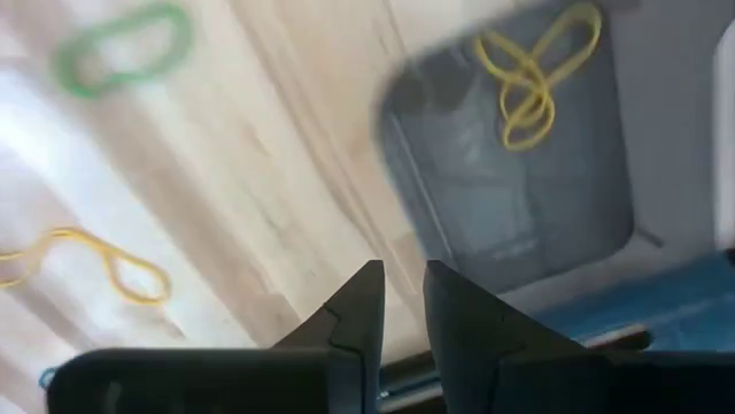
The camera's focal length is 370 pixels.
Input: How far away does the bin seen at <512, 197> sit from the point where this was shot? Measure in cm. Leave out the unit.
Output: 24.1
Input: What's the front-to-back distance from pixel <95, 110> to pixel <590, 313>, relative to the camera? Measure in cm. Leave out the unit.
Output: 6.3
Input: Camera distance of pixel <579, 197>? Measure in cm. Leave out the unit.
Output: 24.2
